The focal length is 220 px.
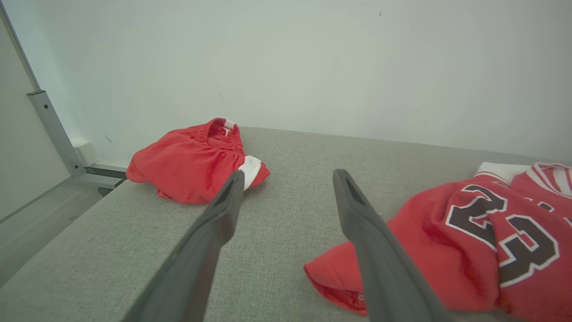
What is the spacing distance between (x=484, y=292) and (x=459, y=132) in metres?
0.564

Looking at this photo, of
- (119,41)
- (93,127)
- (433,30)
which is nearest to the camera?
(433,30)

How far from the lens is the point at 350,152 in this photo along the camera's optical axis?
0.381 metres

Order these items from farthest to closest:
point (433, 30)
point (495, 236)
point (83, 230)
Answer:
point (433, 30) > point (83, 230) > point (495, 236)

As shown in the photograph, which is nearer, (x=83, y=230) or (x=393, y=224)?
(x=393, y=224)

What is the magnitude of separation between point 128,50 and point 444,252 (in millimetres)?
827

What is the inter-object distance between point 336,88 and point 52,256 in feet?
1.993

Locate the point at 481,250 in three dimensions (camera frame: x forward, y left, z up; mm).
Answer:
(172, -159, -65)

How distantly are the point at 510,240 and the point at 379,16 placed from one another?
0.521 m

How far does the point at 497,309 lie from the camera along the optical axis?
0.171 m

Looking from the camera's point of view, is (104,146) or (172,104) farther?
(104,146)

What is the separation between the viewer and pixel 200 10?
20.61 inches

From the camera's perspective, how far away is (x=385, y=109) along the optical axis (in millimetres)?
581

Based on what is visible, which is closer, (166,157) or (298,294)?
(298,294)

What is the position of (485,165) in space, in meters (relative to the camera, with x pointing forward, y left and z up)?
(0.343, -0.321, 0.009)

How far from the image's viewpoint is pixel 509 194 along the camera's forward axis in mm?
208

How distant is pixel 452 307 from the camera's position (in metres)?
0.167

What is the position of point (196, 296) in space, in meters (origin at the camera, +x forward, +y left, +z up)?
(0.061, 0.027, -0.036)

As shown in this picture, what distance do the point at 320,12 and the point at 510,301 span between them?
0.592m

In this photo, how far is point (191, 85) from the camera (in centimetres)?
61.6

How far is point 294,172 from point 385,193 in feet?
0.418

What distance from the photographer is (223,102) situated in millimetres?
628

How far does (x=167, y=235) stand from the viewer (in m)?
0.228
